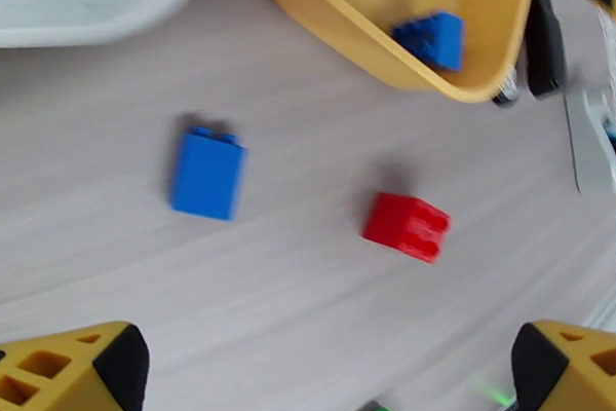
If a spotlight crossed the photo starting at the right edge, would it light the blue brick located at (209, 161) after or before lighting the centre?
Answer:
after
Taking max over x of the image's centre point and the blue brick located at (209, 161), which would be picked, the object or the centre?
Answer:
the centre
